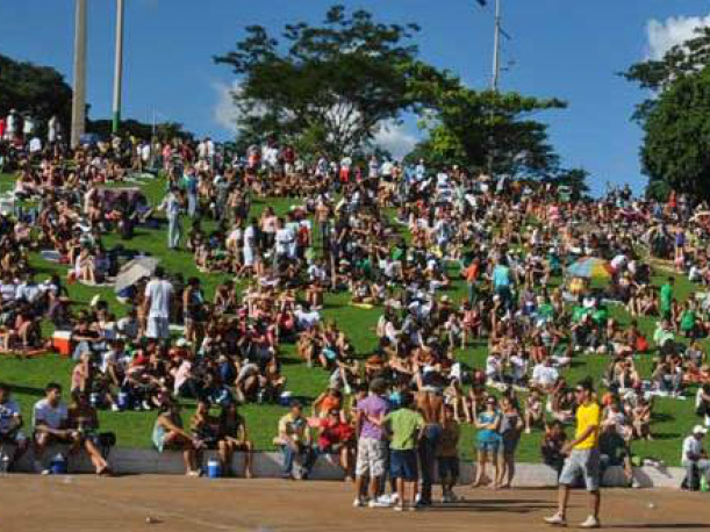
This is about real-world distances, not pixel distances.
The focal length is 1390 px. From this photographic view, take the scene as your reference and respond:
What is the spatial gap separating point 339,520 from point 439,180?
2817 centimetres

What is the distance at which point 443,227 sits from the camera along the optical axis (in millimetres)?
35585

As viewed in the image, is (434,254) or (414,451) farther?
(434,254)

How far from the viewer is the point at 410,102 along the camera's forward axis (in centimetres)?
6668

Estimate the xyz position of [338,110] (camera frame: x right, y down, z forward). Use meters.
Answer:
(-0.81, -7.72, 69.07)

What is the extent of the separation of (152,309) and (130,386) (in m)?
3.04

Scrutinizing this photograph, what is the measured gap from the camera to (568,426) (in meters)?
22.8

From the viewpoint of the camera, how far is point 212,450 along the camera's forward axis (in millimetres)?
17929

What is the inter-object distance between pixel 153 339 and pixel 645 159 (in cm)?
5051

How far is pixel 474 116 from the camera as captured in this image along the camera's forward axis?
211 ft

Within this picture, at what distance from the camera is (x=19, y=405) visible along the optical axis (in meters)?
18.9

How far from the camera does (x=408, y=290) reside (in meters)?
30.1

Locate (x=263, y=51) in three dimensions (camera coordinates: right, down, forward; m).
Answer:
(-4.67, -10.91, 70.64)

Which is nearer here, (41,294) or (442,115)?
(41,294)

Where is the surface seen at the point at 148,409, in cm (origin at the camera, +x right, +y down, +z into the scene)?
(-309, 215, 2076)

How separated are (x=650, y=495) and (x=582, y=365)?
8776 mm

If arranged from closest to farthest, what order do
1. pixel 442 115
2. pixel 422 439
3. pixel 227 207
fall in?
pixel 422 439
pixel 227 207
pixel 442 115

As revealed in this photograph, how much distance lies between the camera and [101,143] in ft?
135

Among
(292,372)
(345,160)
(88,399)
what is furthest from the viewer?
(345,160)

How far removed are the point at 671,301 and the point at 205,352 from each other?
13.3m

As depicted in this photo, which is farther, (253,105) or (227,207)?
(253,105)

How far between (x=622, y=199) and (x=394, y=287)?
57.4 ft

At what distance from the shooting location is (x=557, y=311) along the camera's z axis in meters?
30.2
